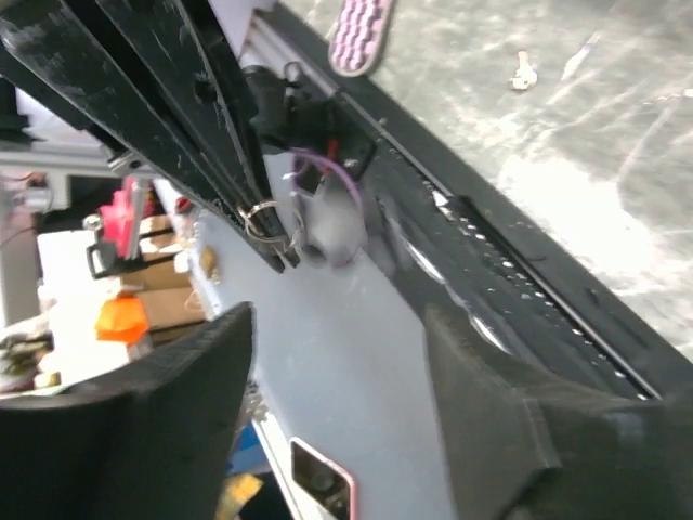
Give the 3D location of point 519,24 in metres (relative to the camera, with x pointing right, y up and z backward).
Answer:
(0.143, 0.202, -0.366)

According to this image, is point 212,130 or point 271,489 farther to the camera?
point 271,489

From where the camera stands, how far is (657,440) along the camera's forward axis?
0.040 metres

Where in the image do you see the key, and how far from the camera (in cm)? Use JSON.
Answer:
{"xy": [261, 222], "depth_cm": 17.7}

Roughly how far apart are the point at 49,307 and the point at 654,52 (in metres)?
2.903

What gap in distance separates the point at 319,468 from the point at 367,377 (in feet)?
0.619

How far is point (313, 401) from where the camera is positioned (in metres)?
0.634

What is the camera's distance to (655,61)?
29.3cm

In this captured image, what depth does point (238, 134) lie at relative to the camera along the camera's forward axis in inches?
6.48

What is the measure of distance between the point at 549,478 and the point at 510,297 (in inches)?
13.58

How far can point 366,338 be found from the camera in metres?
0.532

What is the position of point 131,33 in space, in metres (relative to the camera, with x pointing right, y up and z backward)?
(-0.070, 0.070, -0.131)

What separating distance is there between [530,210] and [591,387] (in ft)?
0.496

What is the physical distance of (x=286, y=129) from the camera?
0.487 m

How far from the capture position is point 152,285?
7.738ft

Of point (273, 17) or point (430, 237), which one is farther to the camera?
point (273, 17)

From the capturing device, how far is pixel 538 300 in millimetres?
364

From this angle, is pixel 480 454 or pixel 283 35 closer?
pixel 480 454
